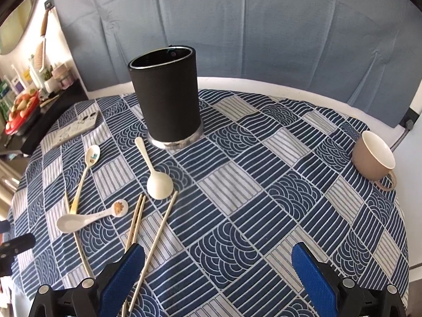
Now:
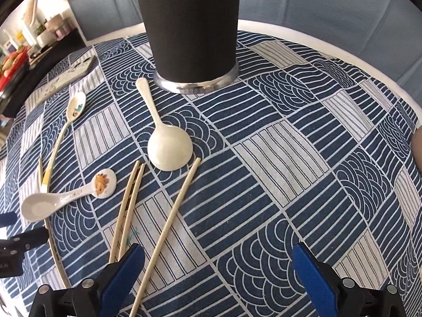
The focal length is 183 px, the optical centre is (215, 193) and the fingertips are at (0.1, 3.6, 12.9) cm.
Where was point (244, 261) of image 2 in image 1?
[205, 248]
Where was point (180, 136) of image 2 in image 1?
[166, 179]
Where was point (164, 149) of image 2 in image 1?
[156, 187]
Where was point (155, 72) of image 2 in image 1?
[147, 132]
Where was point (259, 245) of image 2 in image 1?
[214, 238]
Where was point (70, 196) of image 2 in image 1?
[95, 217]
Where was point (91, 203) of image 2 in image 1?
[111, 220]
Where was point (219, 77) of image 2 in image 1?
[189, 136]
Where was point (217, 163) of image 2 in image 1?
[188, 193]
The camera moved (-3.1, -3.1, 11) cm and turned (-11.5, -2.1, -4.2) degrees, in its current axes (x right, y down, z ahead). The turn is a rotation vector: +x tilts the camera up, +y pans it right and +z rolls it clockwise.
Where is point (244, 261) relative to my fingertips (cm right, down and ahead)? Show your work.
Same point in image 1: (205, 248)
Lens distortion: small
Without the rotation = (205, 248) rotated by (11.5, 2.1, 4.2) degrees = (209, 209)
Disparity in y = 209 - 261 = -52 px
Pixels from centre = 209 - 193 = 16 px
Depth = (focal length × move down - pixels from centre × move ahead) / disparity = (183 × (-3.1) - 16 × 11) / (-52) = (-567.3 - 176) / (-52) = -743.3 / (-52) = 14.3 cm
Right of the camera ≈ 2.4 cm
Down from the camera ≈ 5.6 cm
Offset = (right, down, depth) - fingertips = (2.4, 5.6, 14.3) - (0.1, 3.6, 12.9) = (2.3, 2.0, 1.4) cm
Would closing now pinch that exact spot? no
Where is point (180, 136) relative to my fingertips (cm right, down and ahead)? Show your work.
Same point in image 1: (166, 179)
Lens distortion: small
Without the rotation = (166, 179) rotated by (11.5, 2.1, 4.2) degrees = (174, 138)
Disparity in x = 174 - 180 = -6 px, too small to triangulate
Estimated depth ≈ 15.8 cm
Right of the camera ≈ -3.1 cm
Down from the camera ≈ -5.2 cm
Offset = (right, down, depth) - fingertips = (-3.1, -5.2, 15.8) - (0.1, 3.6, 12.9) = (-3.2, -8.8, 2.9) cm
Would closing now pinch that exact spot? no
